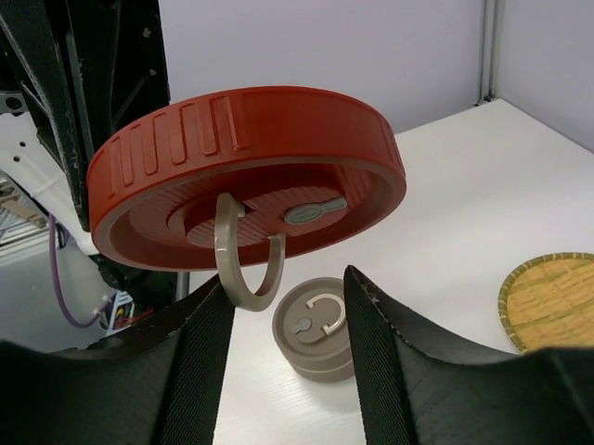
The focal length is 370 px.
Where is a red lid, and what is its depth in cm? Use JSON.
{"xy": [288, 148], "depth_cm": 8.9}
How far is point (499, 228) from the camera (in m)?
0.525
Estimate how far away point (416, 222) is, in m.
0.578
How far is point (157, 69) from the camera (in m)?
0.172
